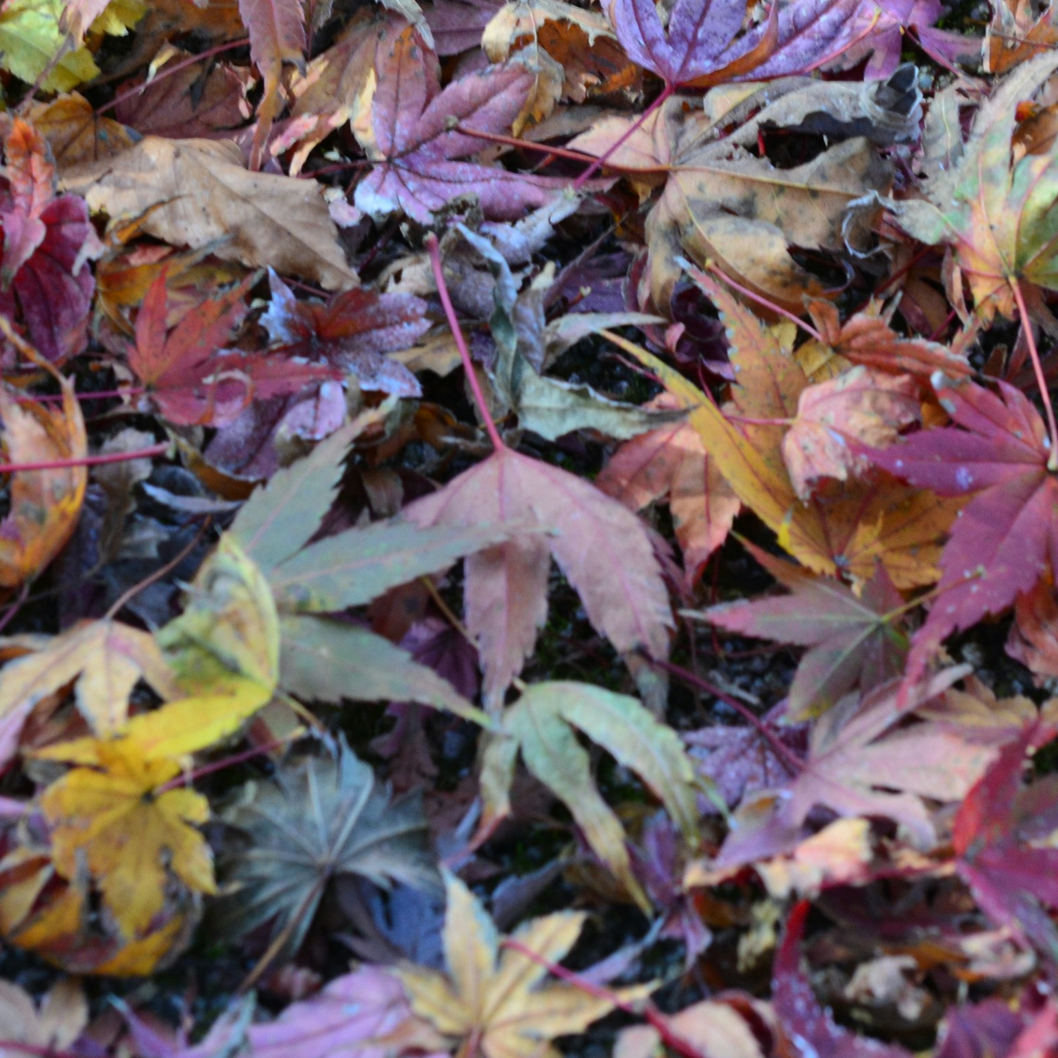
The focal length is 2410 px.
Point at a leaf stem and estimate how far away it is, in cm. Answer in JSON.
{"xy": [462, 348], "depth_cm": 44.1}
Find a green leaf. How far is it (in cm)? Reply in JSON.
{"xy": [346, 551], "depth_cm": 40.6}
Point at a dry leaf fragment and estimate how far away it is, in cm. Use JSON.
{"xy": [217, 206], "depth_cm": 47.1}
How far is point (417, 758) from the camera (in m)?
0.421
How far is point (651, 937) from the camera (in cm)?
39.6
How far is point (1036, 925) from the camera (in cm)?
38.9
